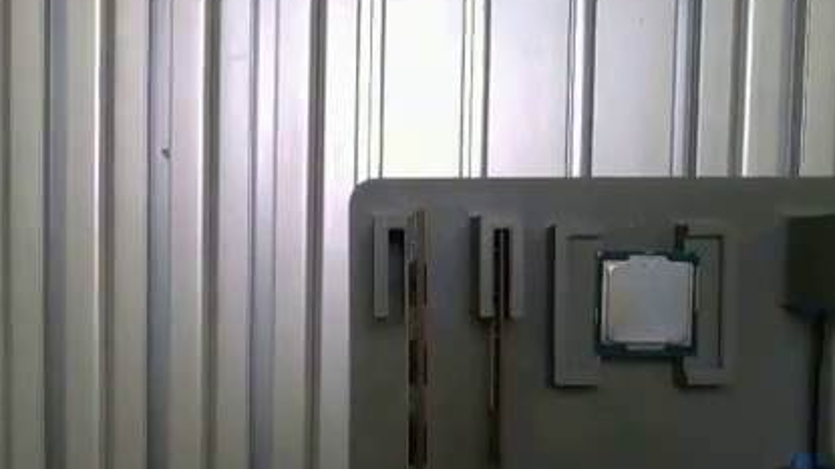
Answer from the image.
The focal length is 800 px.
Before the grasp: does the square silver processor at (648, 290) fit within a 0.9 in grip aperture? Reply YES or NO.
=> NO
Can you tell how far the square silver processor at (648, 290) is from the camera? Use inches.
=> 11.0 in
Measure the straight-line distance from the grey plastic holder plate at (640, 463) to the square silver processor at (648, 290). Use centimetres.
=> 6.6 cm
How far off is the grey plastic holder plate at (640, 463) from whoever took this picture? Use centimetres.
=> 29.4 cm
